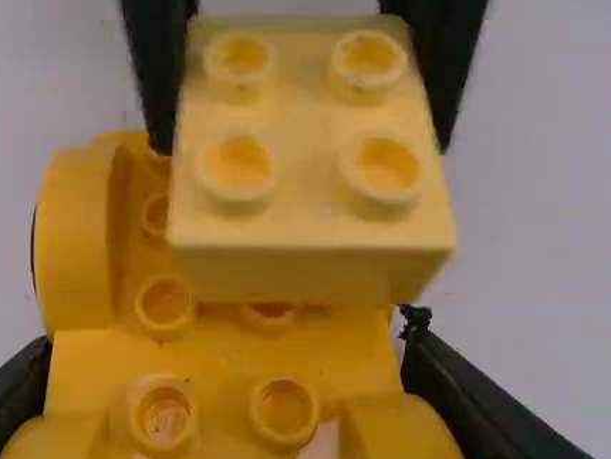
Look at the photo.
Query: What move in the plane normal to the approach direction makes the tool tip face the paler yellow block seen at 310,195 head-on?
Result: Depth aside, aligning with the paler yellow block seen at 310,195 needs a move of 0.009 m right and 0.041 m up.
